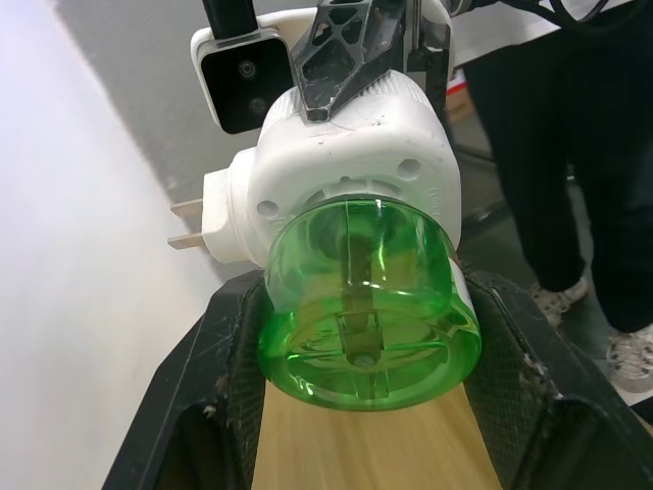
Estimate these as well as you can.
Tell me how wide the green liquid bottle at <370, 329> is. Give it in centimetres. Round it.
4 centimetres
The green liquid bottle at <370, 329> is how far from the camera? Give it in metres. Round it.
0.07 metres
